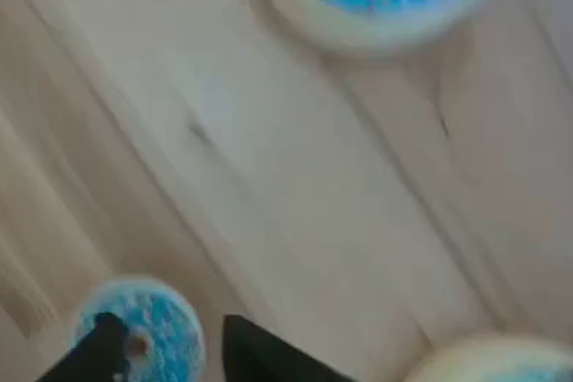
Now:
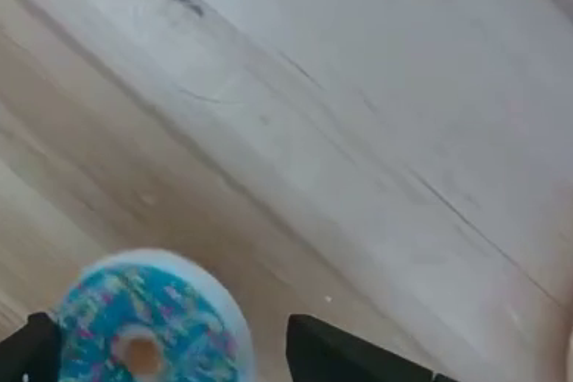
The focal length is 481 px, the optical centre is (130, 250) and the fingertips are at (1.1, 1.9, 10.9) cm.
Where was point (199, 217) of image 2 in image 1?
[175, 263]
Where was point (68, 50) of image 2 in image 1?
[122, 144]
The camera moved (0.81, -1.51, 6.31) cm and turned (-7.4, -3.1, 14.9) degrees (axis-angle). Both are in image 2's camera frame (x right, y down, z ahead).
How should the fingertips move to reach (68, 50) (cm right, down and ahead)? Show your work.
In image 1: (122, 144)
Lens distortion: small
With the camera's turn undone = (122, 144) rotated by (7.4, 3.1, -14.9) degrees = (112, 80)
Shift in x = 112 - 68 = 44 px
Pixels from centre = 112 - 130 = -18 px
Depth = (focal length · move right - pixels from centre · move ahead) / shift = (481 · 0.81 - (-18) · 6.31) / 44 = (389.61 - (-113.58)) / 44 = 503.19 / 44 = 11.4 cm
Right of the camera = (x - centre x) · depth / focal length = (68 - 130) · 11.4 / 481 = -1.5 cm
Down from the camera = (y - centre y) · depth / focal length = (50 - 250) · 11.4 / 481 = -4.7 cm
From the fingertips = (right, down, depth) - fingertips = (-1.5, -4.7, 11.4) - (1.1, 1.9, 10.9) = (-2.6, -6.6, 0.5) cm
Between the fingers? no
